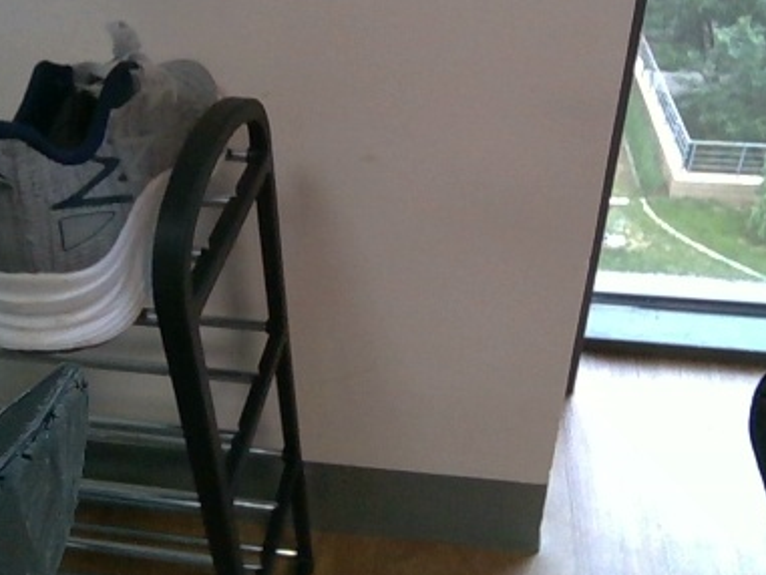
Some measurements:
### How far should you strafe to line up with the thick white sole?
0.152 m left

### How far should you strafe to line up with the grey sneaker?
0.132 m left

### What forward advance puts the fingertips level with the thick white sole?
0.211 m

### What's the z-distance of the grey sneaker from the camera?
0.353 m

